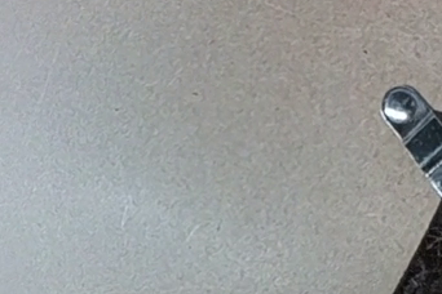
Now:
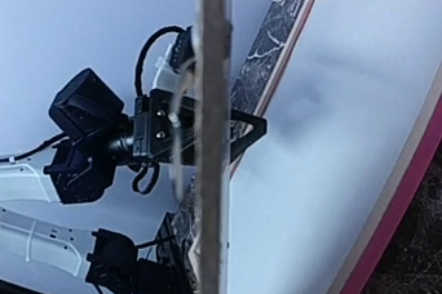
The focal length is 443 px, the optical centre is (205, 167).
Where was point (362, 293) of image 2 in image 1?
hidden
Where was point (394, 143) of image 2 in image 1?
hidden
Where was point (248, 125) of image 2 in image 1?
hidden
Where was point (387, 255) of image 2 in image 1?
hidden
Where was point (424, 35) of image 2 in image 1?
hidden
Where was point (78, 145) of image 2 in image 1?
moved
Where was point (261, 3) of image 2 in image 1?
out of view
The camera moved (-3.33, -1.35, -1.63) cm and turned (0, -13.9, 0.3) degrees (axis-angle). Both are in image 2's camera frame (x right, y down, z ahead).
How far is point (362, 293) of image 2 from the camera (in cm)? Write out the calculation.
In image 1: hidden, so can't triangulate
Depth ≈ 32.4 cm
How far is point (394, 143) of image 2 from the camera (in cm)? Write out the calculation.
In image 1: hidden, so can't triangulate
Depth ≈ 35.0 cm
